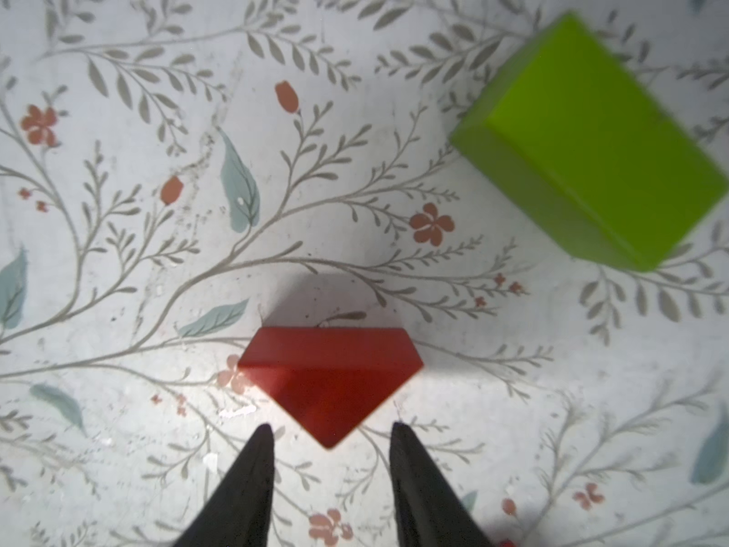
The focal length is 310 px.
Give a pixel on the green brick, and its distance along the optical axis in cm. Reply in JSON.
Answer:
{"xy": [590, 141], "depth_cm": 8.5}

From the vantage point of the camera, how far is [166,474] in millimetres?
123

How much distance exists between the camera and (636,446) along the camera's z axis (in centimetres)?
13.7

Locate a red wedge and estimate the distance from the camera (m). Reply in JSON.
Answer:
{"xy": [329, 384], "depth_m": 0.090}

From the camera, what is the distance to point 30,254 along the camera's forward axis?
4.01 inches

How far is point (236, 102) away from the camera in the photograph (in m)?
0.099

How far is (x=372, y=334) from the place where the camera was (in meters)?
0.111

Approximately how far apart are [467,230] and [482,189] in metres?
0.014

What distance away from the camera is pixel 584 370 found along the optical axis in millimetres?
129

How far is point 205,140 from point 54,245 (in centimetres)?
6.8

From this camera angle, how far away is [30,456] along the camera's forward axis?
0.383 feet

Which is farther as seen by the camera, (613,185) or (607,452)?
(607,452)

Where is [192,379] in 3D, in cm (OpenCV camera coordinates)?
(-6.8, 3.9, 11.6)

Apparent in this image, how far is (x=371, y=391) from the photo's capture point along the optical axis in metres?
0.092

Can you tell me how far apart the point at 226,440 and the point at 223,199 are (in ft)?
0.296

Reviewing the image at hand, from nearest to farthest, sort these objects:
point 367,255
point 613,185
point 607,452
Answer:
1. point 613,185
2. point 367,255
3. point 607,452

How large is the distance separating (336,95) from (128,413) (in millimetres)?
140

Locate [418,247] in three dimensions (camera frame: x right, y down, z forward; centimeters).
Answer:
(1.9, -0.9, 11.4)

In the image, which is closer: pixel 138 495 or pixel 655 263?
pixel 655 263
